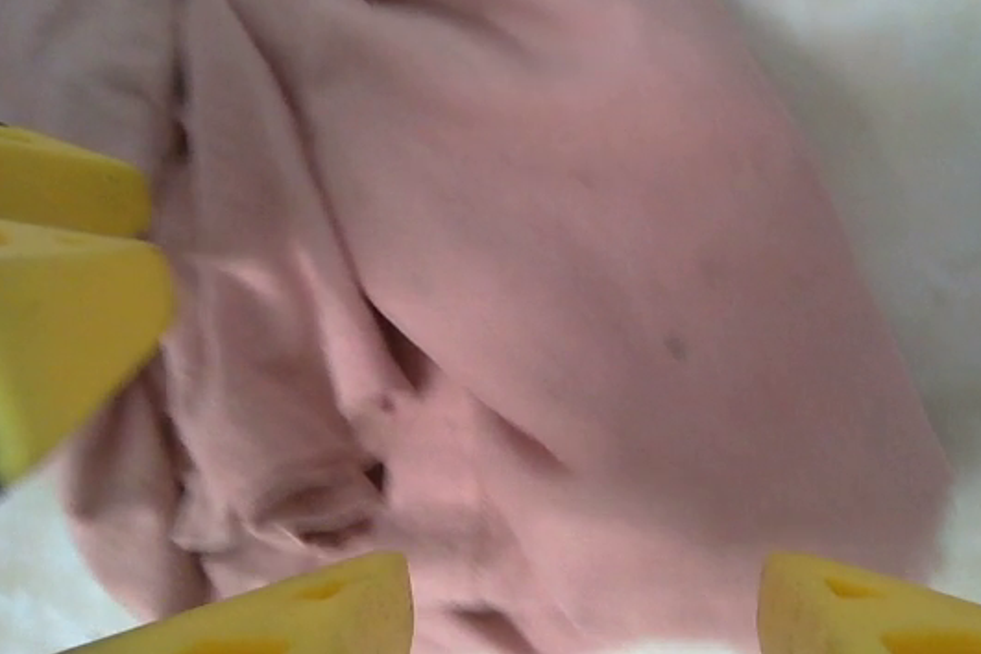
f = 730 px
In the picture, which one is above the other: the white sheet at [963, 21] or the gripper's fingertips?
The white sheet at [963, 21]
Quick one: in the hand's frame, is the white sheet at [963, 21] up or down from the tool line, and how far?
Up 6.1 cm
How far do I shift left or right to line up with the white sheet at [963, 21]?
Right 8.9 cm
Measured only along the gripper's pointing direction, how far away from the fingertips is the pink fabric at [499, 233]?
Approx. 8.8 cm
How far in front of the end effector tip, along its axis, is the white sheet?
Approx. 11.1 cm
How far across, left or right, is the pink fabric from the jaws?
Left 1.9 cm
